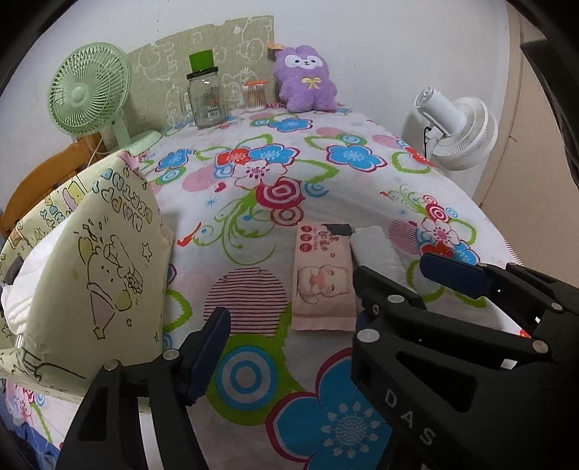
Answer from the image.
**Question:** Tell me if the spot at (x=277, y=159) is farther away than the spot at (x=172, y=248).
A: Yes
B: No
**Answer:** A: Yes

**Question:** If I'm looking through this camera, how far away is the spot at (x=184, y=89)?
A: 24 cm
B: 43 cm
C: 13 cm
D: 79 cm
**Answer:** B: 43 cm

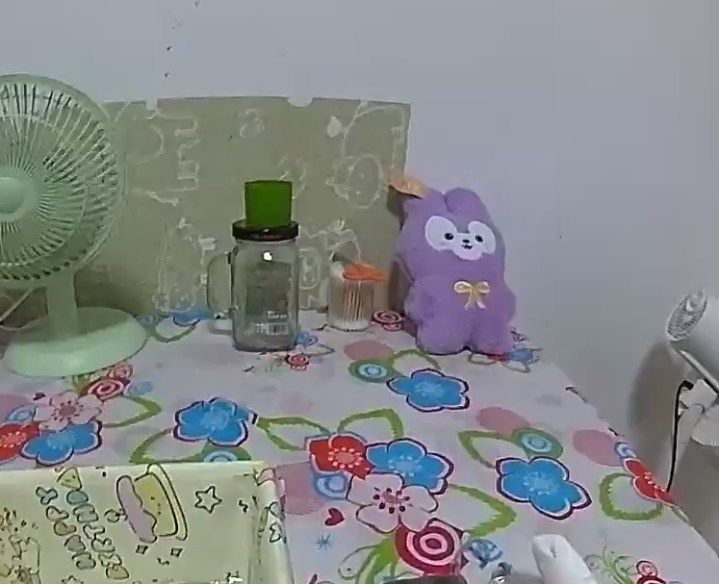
**Question:** Tell me if the spot at (x=69, y=214) is farther away than the spot at (x=333, y=88).
A: No
B: Yes
**Answer:** A: No

**Question:** If I'm looking through this camera, how far away is the spot at (x=511, y=93)?
A: 113 cm
B: 166 cm
C: 77 cm
**Answer:** C: 77 cm

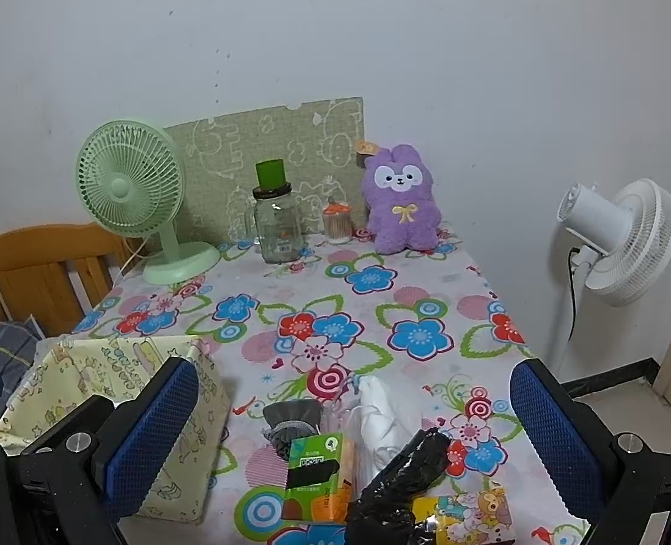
**Question:** Tell me if the spot at (x=597, y=71) is farther away than the spot at (x=135, y=365).
A: Yes
B: No
**Answer:** A: Yes

**Question:** If I'm looking through this camera, how far away is the spot at (x=261, y=477)?
A: 30 cm
B: 19 cm
**Answer:** A: 30 cm

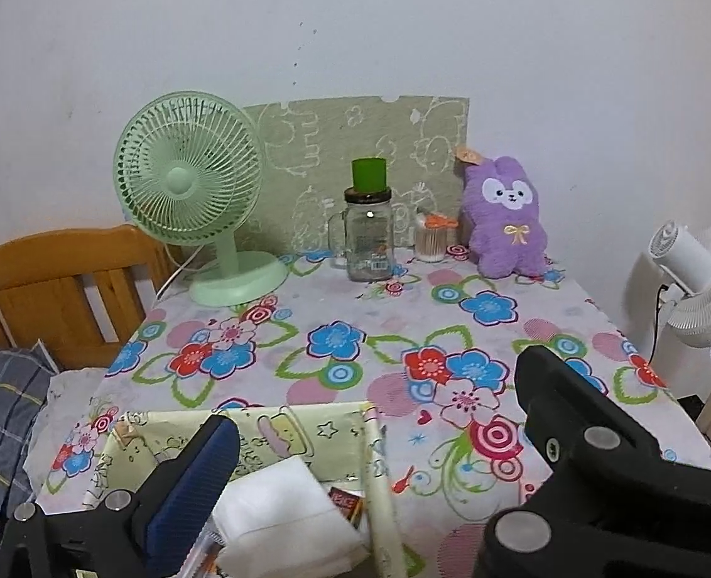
**Question:** Tell me if the spot at (x=284, y=501) is farther away than the spot at (x=438, y=223).
A: Yes
B: No
**Answer:** B: No

**Question:** If I'm looking through this camera, how far away is the spot at (x=687, y=111)?
A: 103 cm
B: 56 cm
C: 188 cm
**Answer:** B: 56 cm

